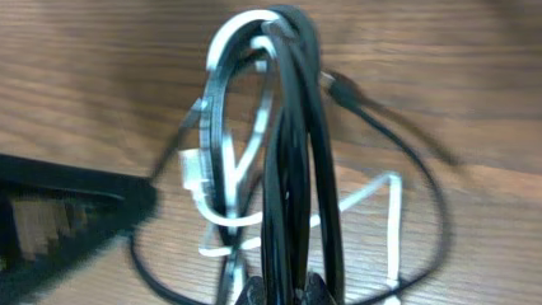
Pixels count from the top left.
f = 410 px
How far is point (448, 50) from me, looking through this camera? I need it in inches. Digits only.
9.4
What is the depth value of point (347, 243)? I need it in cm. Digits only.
24.8
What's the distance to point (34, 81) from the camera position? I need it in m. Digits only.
0.355
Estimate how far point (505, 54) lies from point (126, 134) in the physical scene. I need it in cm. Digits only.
25.8
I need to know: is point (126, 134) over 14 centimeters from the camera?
yes
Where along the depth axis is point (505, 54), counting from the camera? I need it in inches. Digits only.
8.9
